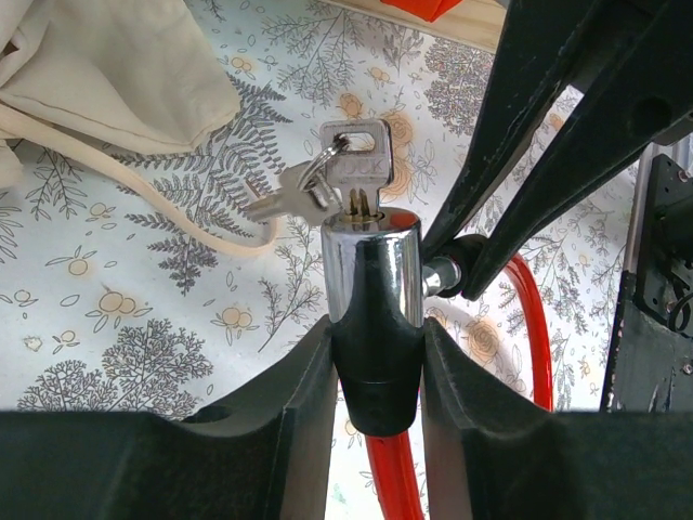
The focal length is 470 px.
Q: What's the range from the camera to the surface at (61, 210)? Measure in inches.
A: 10.1 in.
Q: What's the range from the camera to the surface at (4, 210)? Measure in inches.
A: 9.7 in.
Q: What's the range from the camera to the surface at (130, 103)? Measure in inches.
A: 10.7 in.
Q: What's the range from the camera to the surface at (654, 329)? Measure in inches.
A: 15.2 in.
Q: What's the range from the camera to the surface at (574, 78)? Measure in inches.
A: 4.2 in.
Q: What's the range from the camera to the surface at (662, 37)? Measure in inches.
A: 3.3 in.
